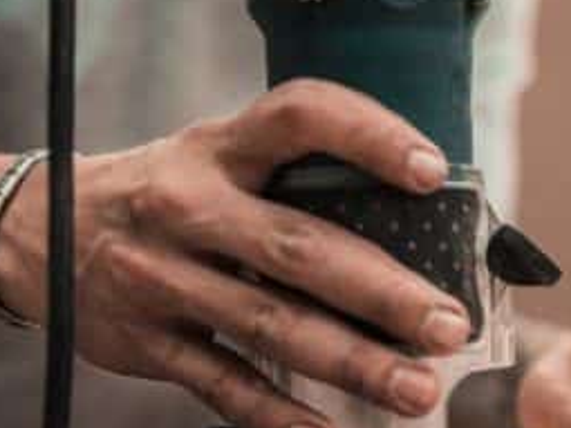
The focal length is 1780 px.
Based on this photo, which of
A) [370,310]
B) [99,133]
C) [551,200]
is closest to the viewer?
[370,310]

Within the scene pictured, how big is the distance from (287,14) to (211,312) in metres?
0.10

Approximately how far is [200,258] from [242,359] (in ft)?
0.12

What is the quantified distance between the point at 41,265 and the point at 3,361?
348 mm

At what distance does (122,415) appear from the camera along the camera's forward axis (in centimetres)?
96

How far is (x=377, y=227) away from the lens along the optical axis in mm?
540

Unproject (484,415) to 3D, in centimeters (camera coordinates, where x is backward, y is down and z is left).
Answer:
(-93, 11, -10)

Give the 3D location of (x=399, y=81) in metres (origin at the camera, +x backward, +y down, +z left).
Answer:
(-0.55, -0.04, -0.04)

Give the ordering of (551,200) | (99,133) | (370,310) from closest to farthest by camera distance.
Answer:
1. (370,310)
2. (99,133)
3. (551,200)

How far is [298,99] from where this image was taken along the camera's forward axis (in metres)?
0.54

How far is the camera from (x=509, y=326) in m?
0.58

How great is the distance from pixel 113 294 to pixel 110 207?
3 cm

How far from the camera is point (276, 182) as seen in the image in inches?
21.9

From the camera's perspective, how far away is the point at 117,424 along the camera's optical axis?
96cm

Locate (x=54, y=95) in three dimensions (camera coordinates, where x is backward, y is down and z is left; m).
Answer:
(-0.62, -0.04, 0.08)

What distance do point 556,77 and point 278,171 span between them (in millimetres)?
978

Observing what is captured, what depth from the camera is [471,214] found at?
21.8 inches

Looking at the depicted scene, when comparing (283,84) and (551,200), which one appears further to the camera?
(551,200)

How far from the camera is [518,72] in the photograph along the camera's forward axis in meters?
1.18

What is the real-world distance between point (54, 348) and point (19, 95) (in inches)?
13.5

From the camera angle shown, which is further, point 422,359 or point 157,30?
point 157,30

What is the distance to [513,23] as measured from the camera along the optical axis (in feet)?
3.87
